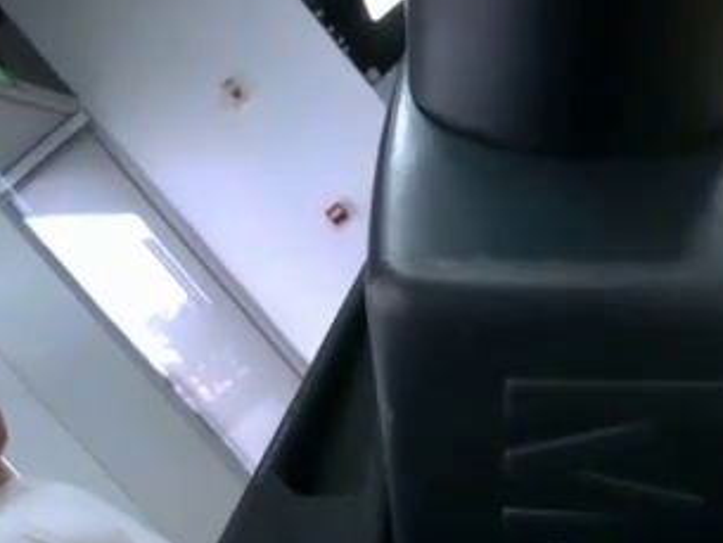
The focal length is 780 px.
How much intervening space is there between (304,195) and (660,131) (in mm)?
3754

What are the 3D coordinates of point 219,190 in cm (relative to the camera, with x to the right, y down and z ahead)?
(-65.2, -37.7, 384.8)

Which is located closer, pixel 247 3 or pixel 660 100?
pixel 660 100

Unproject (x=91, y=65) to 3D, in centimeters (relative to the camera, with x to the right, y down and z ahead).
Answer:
(-121.6, -94.6, 384.2)

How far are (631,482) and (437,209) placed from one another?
0.03 m

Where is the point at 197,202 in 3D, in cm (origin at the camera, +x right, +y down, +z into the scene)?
(-75.4, -32.2, 387.5)

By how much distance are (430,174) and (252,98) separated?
382.0 cm

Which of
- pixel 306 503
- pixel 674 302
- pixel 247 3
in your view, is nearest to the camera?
pixel 674 302

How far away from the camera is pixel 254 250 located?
3.87 m

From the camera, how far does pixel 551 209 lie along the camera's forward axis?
6.0 cm

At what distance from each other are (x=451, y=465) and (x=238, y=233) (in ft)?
12.62

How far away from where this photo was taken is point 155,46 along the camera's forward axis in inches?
149.28

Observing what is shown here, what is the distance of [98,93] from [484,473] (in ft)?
13.34

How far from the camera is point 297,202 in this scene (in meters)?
3.79

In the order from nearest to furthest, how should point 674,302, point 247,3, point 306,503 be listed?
point 674,302 → point 306,503 → point 247,3

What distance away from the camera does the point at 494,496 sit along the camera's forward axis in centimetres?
6.6

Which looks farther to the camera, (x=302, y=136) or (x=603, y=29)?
(x=302, y=136)

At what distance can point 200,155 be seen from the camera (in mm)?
3834

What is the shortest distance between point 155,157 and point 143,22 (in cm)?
61.2

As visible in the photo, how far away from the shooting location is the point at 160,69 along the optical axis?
3799 millimetres

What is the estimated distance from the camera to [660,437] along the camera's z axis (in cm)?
6.0

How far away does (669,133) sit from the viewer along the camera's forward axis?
6.3 cm

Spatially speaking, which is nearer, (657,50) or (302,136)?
(657,50)
